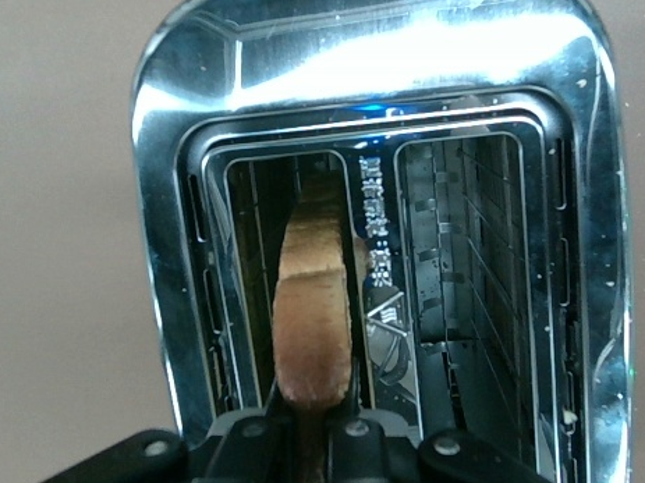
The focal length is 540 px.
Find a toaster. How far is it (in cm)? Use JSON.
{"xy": [440, 75], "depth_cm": 15.4}
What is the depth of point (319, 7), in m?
0.155
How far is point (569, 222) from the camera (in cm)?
16.0
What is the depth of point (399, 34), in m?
0.153
